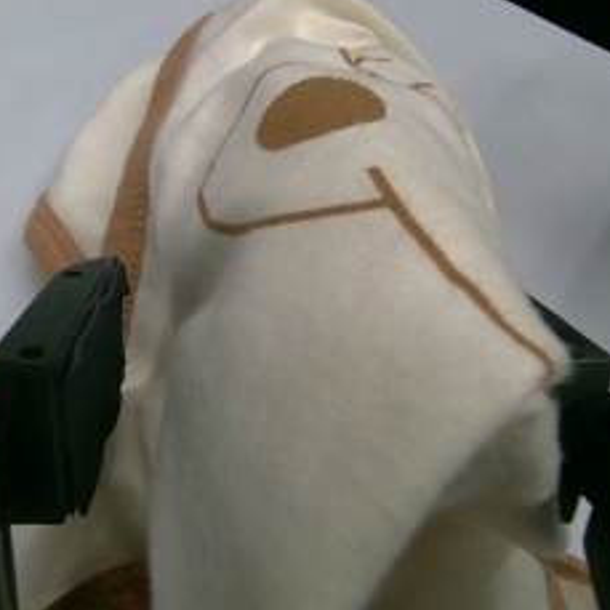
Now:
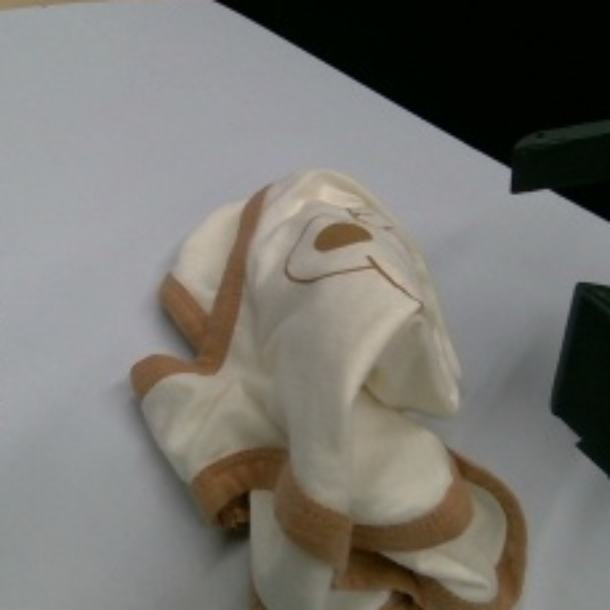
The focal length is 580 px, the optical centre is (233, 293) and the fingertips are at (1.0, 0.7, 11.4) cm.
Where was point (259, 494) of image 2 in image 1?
out of view
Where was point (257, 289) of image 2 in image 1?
[161, 224]
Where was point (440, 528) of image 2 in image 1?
out of view
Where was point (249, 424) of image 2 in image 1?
[138, 515]
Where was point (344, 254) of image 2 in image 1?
[316, 159]
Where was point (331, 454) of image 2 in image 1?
out of view
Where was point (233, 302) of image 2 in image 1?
[131, 244]
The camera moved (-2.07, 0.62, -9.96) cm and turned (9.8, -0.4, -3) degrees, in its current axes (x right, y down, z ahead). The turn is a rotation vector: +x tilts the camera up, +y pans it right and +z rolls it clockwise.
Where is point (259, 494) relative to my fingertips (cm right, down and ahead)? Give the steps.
Match in image 1: out of view, so can't triangulate
Depth by eye ≈ 17.6 cm
Right of the camera = (x − centre x) × depth ÷ focal length = (259 − 233) × 17.6 ÷ 580 = 0.8 cm
Down from the camera = (y − centre y) × depth ÷ focal length = (494 − 293) × 17.6 ÷ 580 = 6.1 cm
Offset = (right, down, depth) − fingertips = (0.8, 6.1, 17.6) − (1.0, 0.7, 11.4) = (-0.2, 5.4, 6.2) cm
Would closing now pinch that exact spot? no
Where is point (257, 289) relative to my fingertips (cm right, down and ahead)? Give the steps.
Match in image 1: (161, 224)
Lens distortion: small
With the camera's turn undone = (161, 224) rotated by (-9.8, 0.4, 3) degrees = (167, 320)
Parallax in x = 167 − 257 = -90 px
Pixels from centre = 167 − 233 = -66 px
Depth = (focal length × move right − pixels from centre × move ahead) ÷ parallax = (580 × (-2.07) − (-66) × (-9.96)) ÷ (-90) = (-1200.6 − 657.36) ÷ (-90) = -1857.96 ÷ (-90) = 20.6 cm
Right of the camera = (x − centre x) × depth ÷ focal length = (257 − 233) × 20.6 ÷ 580 = 0.9 cm
Down from the camera = (y − centre y) × depth ÷ focal length = (289 − 293) × 20.6 ÷ 580 = -0.1 cm
Offset = (right, down, depth) − fingertips = (0.9, -0.1, 20.6) − (1.0, 0.7, 11.4) = (-0.1, -0.8, 9.2) cm
Would closing now pinch that exact spot? no
